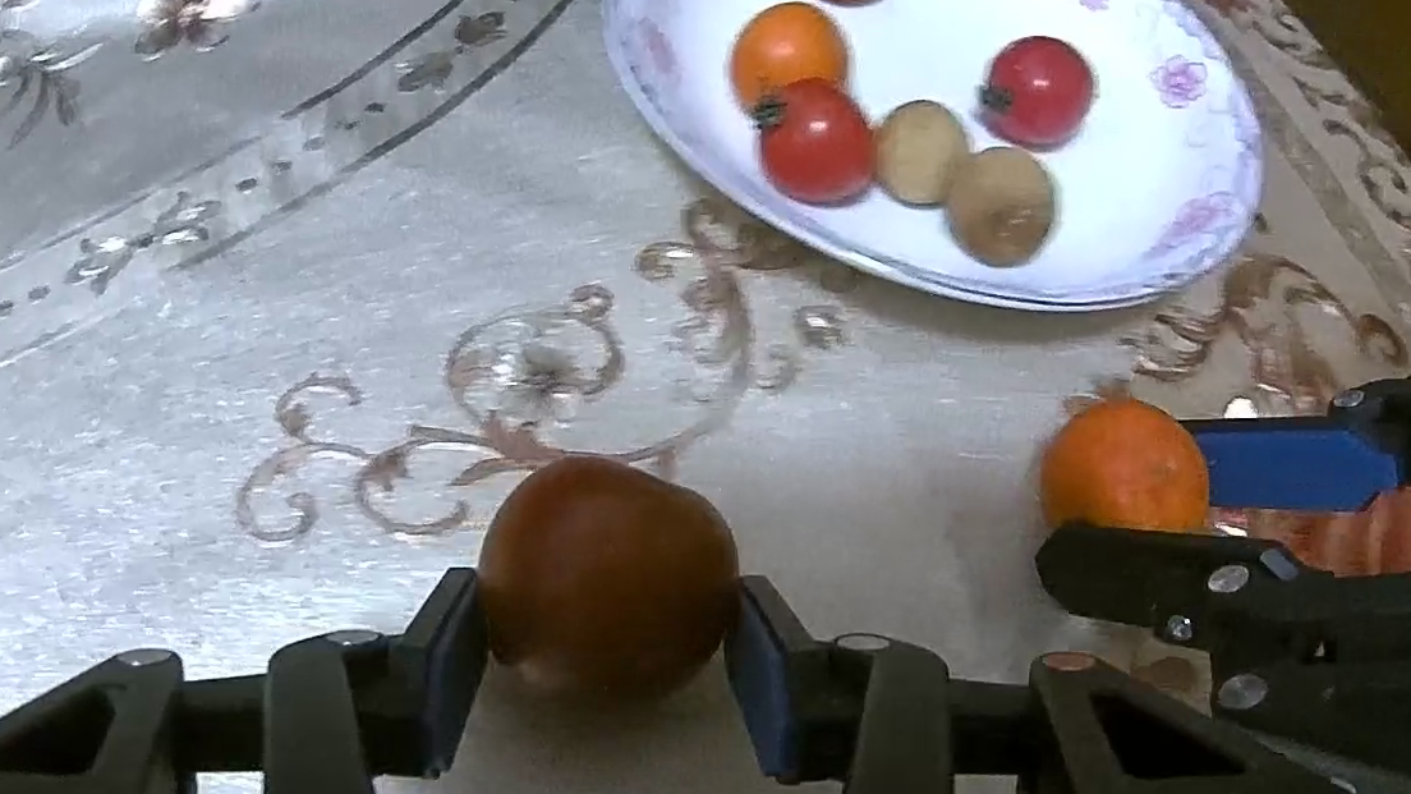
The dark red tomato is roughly 3.8 cm across.
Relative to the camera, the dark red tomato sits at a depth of 12.7 cm.
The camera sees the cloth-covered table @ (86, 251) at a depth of 21.7 cm.
